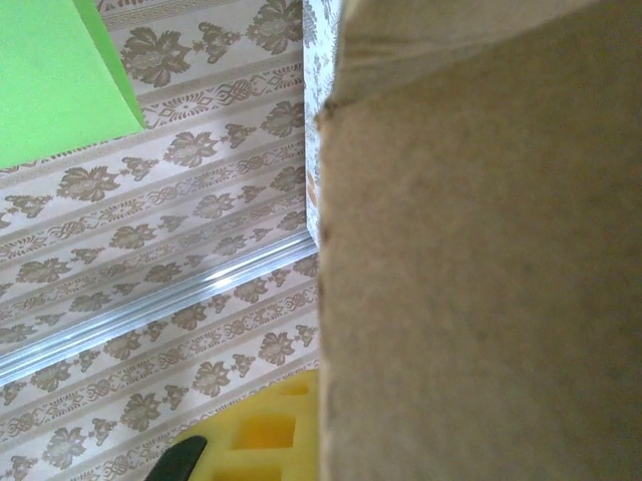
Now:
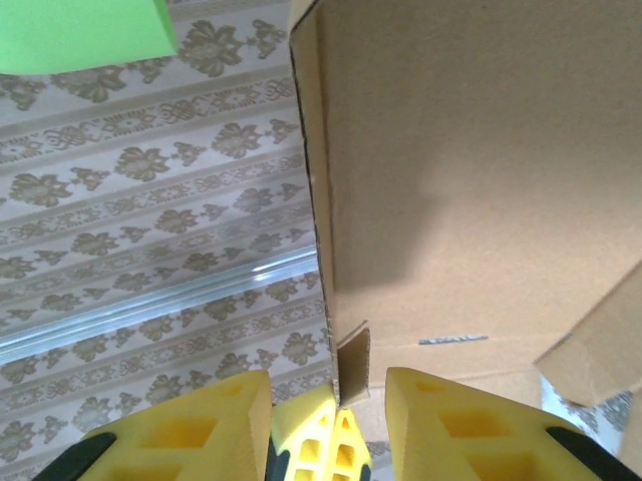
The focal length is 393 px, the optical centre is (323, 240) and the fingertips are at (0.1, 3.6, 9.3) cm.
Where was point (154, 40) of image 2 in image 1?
[122, 122]
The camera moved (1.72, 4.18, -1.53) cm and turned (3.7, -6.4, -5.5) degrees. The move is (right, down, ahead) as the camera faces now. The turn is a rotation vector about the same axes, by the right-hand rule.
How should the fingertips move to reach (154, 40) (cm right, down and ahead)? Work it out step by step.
Same point in image 1: (122, 122)
Lens distortion: small
Without the rotation = (122, 122) rotated by (-3.7, 6.4, 5.5) degrees = (188, 139)
Parallax in y = 139 − 40 = 99 px
Pixels from centre = 139 − 240 = -101 px
Depth = (focal length × move down − pixels from centre × move ahead) / parallax = (393 × 4.18 − (-101) × (-1.53)) / 99 = (1642.74 − 154.53) / 99 = 1488.21 / 99 = 15.0 cm
Right of the camera ≈ -6.5 cm
Down from the camera ≈ -7.8 cm
From the fingertips = (right, down, depth) − fingertips = (-6.5, -7.8, 15.0) − (0.1, 3.6, 9.3) = (-6.6, -11.4, 5.7) cm
Between the fingers? no
